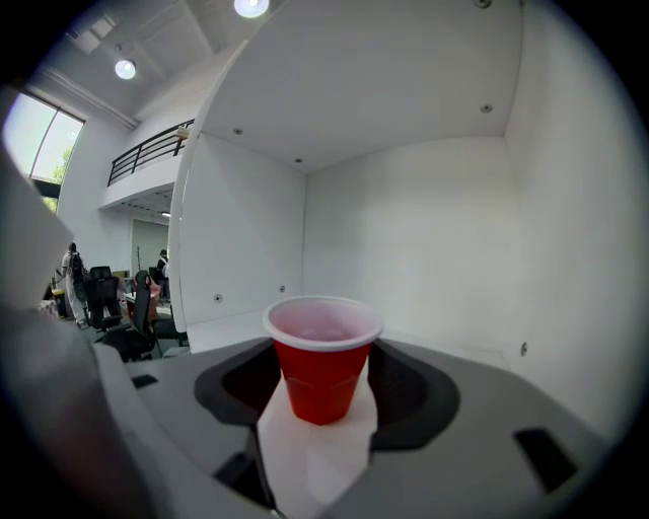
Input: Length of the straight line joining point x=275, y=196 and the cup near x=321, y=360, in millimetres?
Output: roughly 296 mm
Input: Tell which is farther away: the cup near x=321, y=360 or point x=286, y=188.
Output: point x=286, y=188
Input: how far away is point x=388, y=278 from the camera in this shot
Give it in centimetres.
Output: roughly 23.0 cm
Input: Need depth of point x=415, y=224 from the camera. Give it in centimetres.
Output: roughly 20.2 cm
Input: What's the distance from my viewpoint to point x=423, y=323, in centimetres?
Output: roughly 19.5 cm
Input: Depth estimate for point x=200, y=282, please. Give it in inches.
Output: roughly 7.6 in
